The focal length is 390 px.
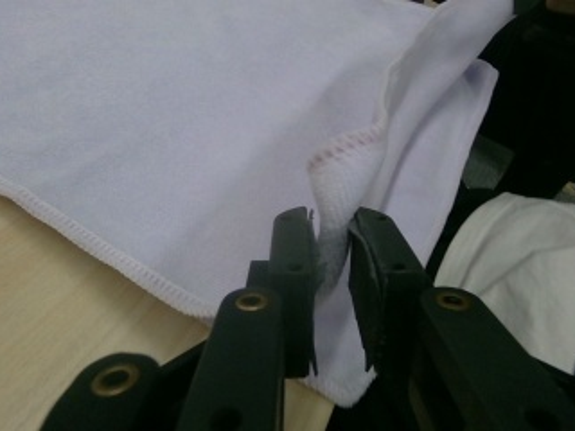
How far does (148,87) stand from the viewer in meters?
0.217

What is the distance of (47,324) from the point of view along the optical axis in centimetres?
13.8

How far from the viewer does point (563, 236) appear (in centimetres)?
31.0

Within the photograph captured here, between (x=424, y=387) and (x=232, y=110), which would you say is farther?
(x=232, y=110)

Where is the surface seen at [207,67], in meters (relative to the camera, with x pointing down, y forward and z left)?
(-0.091, 0.238, 0.049)

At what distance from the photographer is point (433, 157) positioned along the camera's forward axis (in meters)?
0.226

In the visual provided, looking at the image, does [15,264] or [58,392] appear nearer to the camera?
[58,392]

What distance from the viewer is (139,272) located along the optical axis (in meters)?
0.141

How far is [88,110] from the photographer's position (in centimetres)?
19.7

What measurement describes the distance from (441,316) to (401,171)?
15.7 centimetres

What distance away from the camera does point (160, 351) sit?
142 mm

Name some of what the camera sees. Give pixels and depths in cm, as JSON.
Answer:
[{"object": "towel", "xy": [135, 115], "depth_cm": 20.3}]

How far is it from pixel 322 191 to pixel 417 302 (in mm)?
49

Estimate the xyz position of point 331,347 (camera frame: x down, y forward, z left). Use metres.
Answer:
(0.049, 0.144, -0.016)

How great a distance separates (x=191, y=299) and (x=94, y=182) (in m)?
0.078

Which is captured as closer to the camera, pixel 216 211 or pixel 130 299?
pixel 130 299

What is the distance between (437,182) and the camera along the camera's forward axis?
0.215m
